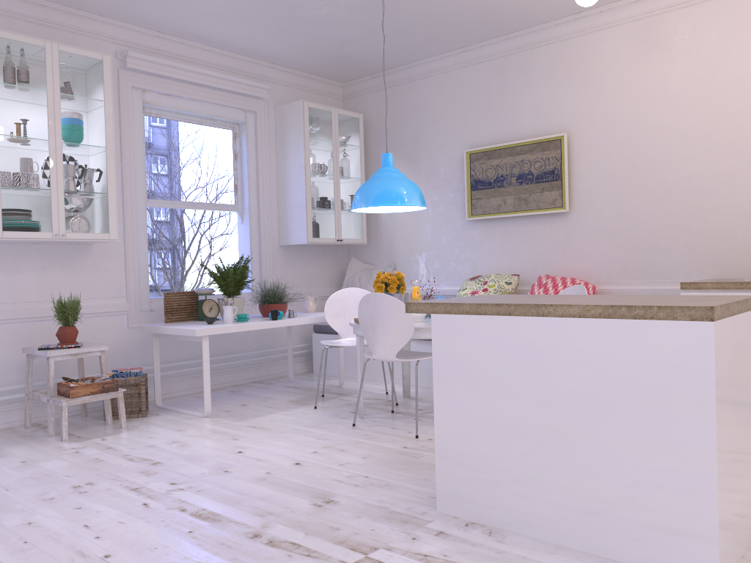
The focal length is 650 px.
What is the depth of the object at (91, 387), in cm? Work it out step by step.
Opposite edges: (57, 390), (118, 382)
True size ~ 39.2 cm
Size in pixels = sqrt((118 - 57)**2 + (390 - 382)**2) = 62 px
Depth = focal length * true size / size in pixels = 650 * 39.2 / 62 = 411.0 cm
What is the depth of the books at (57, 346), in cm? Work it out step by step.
Opposite edges: (37, 348), (82, 344)
True size ~ 29.5 cm
Size in pixels = sqrt((82 - 37)**2 + (348 - 344)**2) = 45 px
Depth = focal length * true size / size in pixels = 650 * 29.5 / 45 = 426.1 cm
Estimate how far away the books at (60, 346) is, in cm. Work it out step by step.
Opposite edges: (38, 348), (83, 344)
True size ~ 29.4 cm
Size in pixels = sqrt((83 - 38)**2 + (348 - 344)**2) = 45 px
Depth = focal length * true size / size in pixels = 650 * 29.4 / 45 = 424.7 cm
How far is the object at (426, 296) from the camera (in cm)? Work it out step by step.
Opposite edges: (420, 281), (427, 318)
True size ~ 25.8 cm
Size in pixels = sqrt((427 - 420)**2 + (318 - 281)**2) = 38 px
Depth = focal length * true size / size in pixels = 650 * 25.8 / 38 = 441.3 cm
